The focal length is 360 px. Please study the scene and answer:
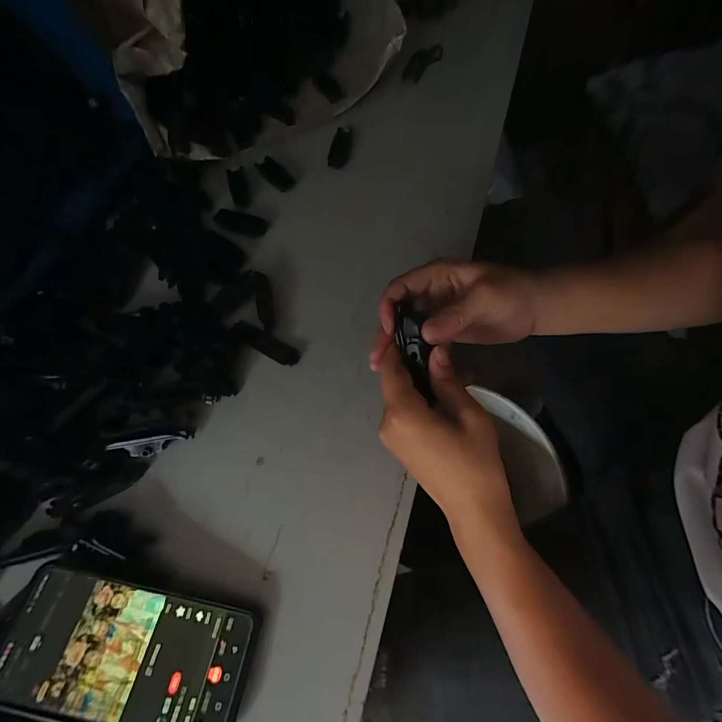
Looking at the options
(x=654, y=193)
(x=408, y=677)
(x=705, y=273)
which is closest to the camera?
(x=705, y=273)

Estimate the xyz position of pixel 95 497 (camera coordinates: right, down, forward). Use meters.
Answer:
(-0.228, 0.116, 0.311)

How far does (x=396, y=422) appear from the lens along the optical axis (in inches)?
8.71

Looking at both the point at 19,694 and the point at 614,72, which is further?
the point at 614,72

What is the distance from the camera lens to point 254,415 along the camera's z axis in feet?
1.09

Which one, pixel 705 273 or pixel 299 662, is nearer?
pixel 299 662

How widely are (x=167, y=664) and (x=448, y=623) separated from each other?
0.773ft

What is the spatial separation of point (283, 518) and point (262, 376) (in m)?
0.13

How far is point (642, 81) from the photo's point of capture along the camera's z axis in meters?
0.68

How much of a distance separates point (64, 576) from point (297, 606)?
0.17 metres

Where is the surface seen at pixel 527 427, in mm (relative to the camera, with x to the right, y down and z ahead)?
(240, 95, 516)

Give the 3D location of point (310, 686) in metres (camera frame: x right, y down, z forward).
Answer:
(-0.035, 0.225, 0.254)

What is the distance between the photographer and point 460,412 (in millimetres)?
220

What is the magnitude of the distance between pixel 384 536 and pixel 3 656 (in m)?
0.27

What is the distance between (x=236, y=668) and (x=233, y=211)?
42.6 cm

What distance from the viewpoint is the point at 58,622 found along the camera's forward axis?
0.842 ft

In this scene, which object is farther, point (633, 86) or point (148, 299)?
point (633, 86)

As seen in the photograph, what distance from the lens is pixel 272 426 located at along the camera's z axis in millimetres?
328

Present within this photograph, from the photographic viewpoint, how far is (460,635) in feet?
1.10

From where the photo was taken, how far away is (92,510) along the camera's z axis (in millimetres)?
307

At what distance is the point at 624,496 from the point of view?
381mm

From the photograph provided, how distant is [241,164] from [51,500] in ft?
1.38

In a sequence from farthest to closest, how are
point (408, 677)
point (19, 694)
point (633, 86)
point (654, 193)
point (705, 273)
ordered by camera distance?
1. point (633, 86)
2. point (654, 193)
3. point (408, 677)
4. point (705, 273)
5. point (19, 694)
